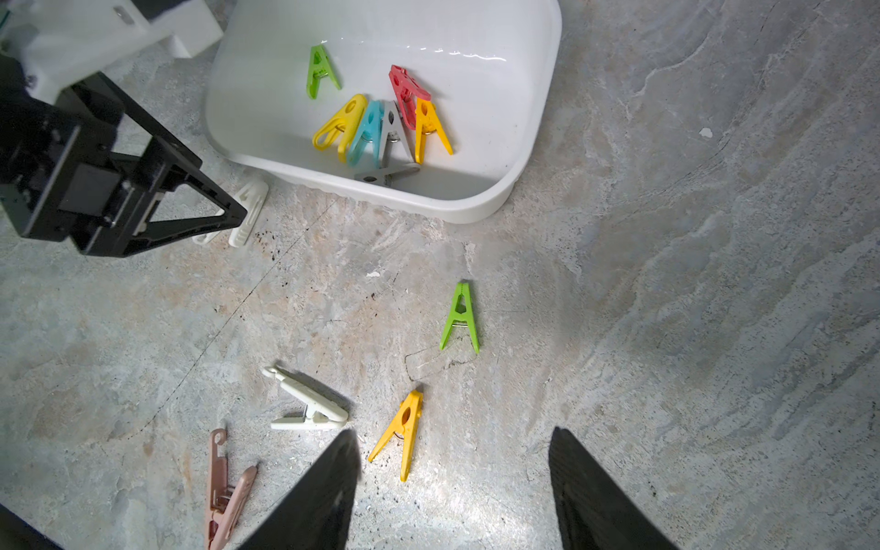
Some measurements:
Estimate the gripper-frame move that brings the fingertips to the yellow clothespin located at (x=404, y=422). left 3.2 centimetres / down 10.3 centimetres / forward 9.1 centimetres
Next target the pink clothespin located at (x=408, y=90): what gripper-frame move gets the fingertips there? left 3.6 centimetres / up 9.9 centimetres / forward 23.7 centimetres
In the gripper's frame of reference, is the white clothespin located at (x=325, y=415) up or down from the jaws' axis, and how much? down 10.8 centimetres
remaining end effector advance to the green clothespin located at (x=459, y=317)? 12.8 centimetres
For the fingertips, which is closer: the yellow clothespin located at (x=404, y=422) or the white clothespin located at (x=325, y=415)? the yellow clothespin
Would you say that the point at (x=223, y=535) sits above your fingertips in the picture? no
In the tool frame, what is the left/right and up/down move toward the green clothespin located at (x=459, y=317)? right 0.8 centimetres / down 4.3 centimetres
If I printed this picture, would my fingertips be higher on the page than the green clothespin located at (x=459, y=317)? no
